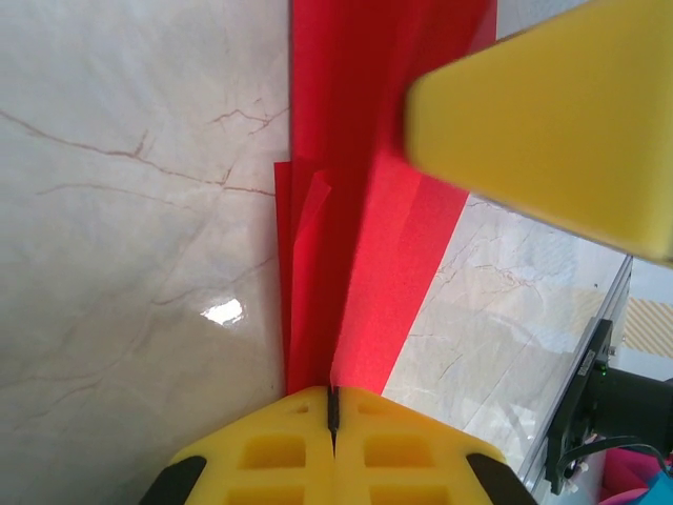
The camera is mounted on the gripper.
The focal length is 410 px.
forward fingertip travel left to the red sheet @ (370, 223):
1.6 cm
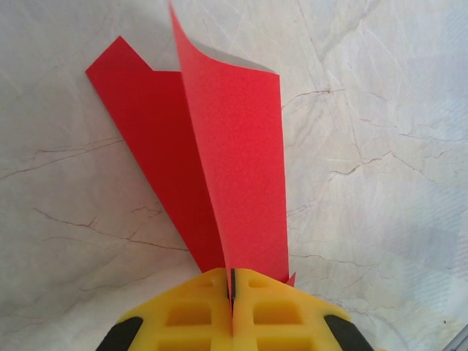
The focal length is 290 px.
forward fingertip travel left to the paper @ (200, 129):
3.8 cm
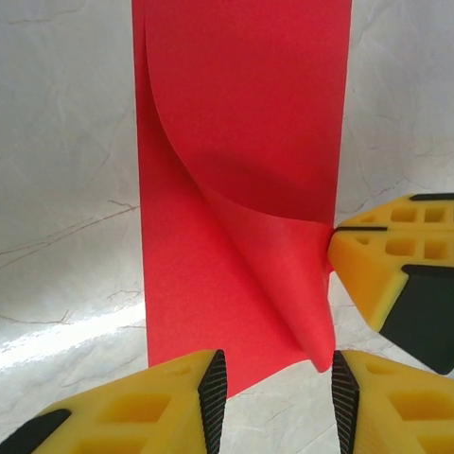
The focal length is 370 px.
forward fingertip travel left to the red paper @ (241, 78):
7.6 cm
